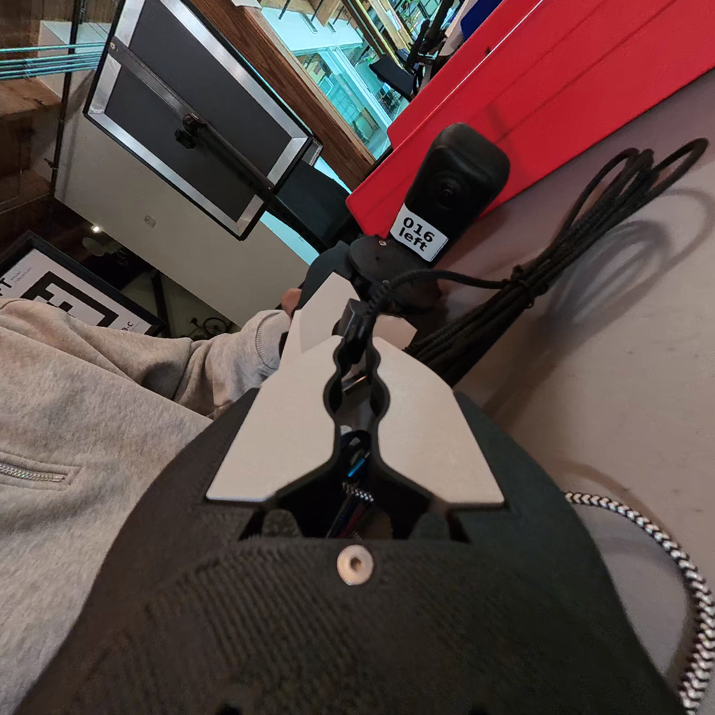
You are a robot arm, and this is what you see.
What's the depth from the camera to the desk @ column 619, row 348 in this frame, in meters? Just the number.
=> 0.136
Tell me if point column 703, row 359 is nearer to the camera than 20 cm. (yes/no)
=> yes
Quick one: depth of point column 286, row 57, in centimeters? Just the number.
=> 139.1
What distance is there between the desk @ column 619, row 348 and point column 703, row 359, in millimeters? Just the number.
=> 27
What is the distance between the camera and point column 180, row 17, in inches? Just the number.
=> 18.1
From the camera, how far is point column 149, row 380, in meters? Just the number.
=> 0.363
